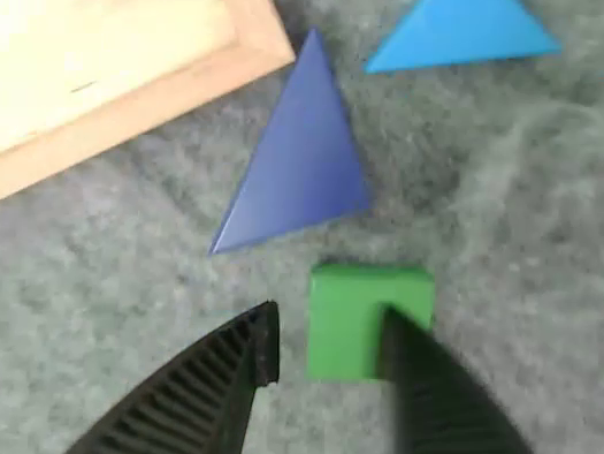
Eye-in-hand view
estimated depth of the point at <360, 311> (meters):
0.143
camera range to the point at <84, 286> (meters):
0.162
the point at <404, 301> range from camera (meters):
0.143
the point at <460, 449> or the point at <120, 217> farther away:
point at <120, 217>
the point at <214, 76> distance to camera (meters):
0.131
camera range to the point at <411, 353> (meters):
0.108
